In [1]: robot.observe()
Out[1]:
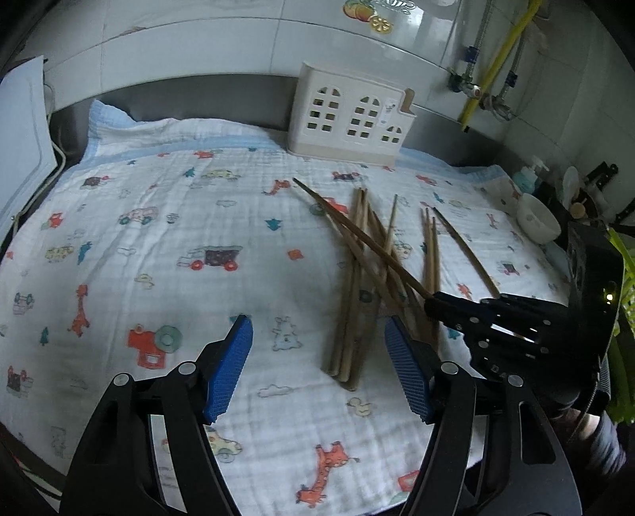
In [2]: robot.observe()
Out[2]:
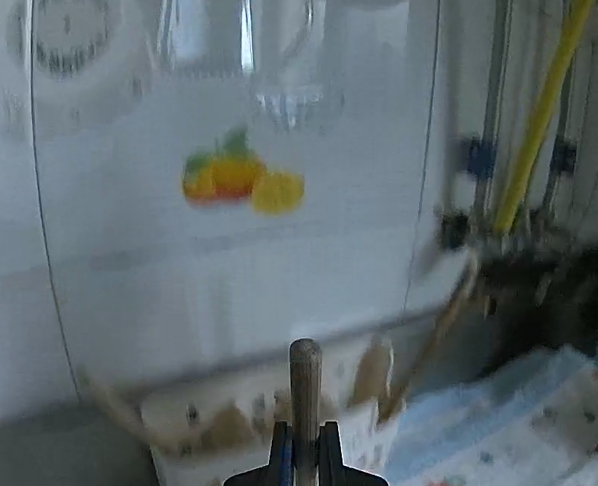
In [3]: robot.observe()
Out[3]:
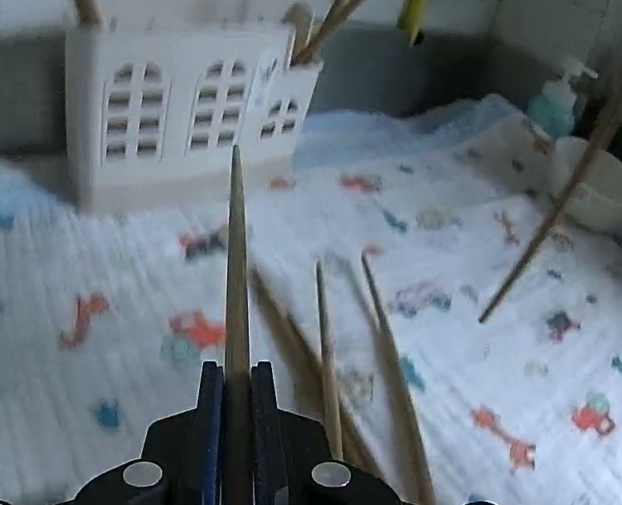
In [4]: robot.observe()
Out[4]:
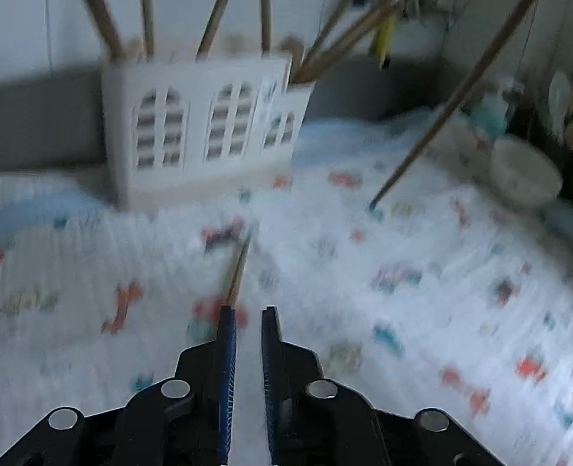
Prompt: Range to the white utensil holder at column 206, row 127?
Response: 286 millimeters

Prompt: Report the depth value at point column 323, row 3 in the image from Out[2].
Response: 320 millimeters

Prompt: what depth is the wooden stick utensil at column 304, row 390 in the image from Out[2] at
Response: 110 millimeters

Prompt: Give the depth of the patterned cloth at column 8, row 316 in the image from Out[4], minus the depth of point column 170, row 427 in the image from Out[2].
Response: -85 millimeters

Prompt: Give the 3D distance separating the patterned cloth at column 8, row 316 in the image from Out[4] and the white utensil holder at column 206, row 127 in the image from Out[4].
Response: 217 millimeters

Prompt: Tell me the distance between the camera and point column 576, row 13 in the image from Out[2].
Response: 356 millimeters

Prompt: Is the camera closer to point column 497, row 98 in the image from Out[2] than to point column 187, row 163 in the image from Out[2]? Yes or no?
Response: no

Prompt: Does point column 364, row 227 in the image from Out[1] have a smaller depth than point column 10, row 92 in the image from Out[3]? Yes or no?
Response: yes

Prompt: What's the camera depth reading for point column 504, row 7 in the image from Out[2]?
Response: 352 millimeters

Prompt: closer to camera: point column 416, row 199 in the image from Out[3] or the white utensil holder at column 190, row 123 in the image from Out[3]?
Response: the white utensil holder at column 190, row 123 in the image from Out[3]

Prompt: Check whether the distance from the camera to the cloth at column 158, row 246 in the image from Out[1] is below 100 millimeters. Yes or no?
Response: no

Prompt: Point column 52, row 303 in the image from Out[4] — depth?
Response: 219 millimeters

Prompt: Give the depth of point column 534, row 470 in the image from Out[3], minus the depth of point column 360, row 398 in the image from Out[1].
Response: 110 millimeters

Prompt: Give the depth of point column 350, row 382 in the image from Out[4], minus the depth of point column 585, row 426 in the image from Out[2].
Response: -223 millimeters

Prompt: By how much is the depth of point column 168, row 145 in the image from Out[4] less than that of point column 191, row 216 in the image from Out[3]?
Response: 78 millimeters

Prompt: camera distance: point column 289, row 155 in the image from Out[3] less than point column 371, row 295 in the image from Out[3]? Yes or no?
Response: no

